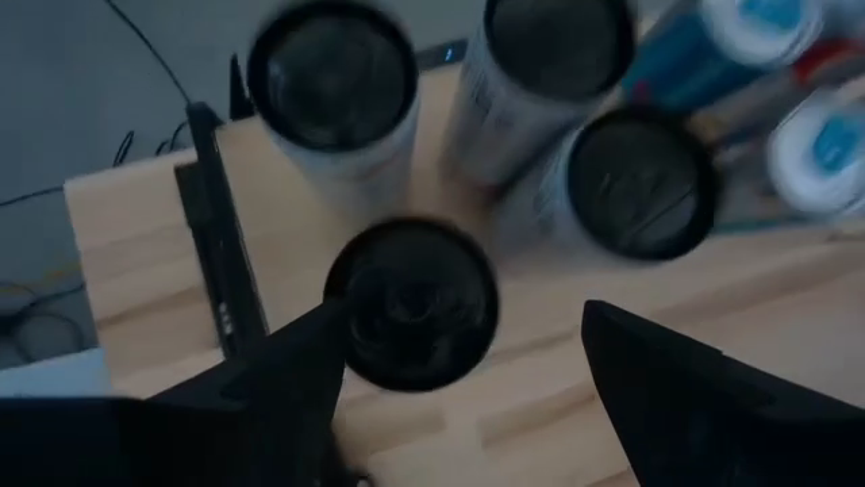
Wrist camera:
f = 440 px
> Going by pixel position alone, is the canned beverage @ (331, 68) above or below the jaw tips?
Above
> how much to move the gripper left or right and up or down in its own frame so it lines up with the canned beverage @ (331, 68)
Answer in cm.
Left: 4.4 cm, up: 6.2 cm
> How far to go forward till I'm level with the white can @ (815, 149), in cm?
About 8.2 cm
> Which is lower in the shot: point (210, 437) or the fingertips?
Point (210, 437)
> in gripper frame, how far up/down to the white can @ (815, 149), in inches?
Up: 1.3 in
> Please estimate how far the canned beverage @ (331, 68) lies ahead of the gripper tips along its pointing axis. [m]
About 0.055 m
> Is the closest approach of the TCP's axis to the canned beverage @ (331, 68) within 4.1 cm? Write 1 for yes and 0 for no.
0
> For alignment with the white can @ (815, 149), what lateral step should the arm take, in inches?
Right: 5.7 in
